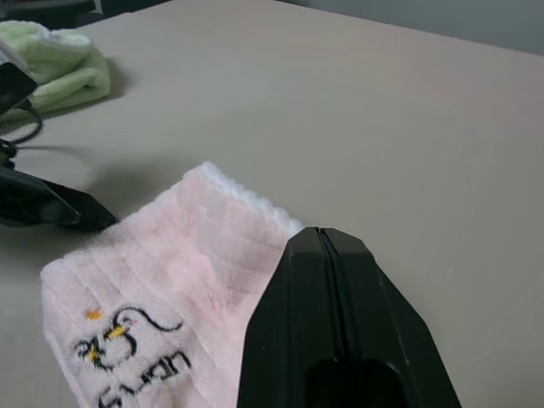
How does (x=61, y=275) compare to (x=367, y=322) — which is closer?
(x=367, y=322)

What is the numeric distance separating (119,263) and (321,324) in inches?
6.57

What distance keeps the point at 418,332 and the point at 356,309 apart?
0.011 m

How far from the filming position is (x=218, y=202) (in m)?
0.187

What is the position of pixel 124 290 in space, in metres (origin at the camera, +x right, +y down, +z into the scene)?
(-0.070, 0.042, 0.184)

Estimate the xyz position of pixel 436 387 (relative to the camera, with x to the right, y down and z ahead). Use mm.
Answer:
(24, 27, 56)

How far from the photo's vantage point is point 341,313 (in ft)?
0.212

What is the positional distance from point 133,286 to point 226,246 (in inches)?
2.00

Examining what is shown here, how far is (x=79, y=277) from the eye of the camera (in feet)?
0.626

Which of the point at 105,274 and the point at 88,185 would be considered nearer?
the point at 105,274

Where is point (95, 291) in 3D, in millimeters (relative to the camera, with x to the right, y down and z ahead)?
(-84, 42, 183)

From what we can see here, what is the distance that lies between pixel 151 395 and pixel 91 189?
178mm

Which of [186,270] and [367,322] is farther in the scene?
[186,270]

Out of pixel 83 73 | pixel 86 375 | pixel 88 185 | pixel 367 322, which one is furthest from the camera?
pixel 83 73

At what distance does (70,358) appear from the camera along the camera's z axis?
0.166 metres

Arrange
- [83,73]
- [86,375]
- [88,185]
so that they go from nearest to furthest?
1. [86,375]
2. [88,185]
3. [83,73]

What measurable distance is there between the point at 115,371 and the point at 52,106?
32.1cm

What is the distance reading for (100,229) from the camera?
9.34 inches

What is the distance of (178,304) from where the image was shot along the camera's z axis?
178 millimetres

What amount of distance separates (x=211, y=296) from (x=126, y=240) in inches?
2.68

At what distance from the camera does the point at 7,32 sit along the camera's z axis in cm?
38.2

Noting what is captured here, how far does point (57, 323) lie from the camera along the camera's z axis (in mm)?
172

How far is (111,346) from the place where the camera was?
0.162 m
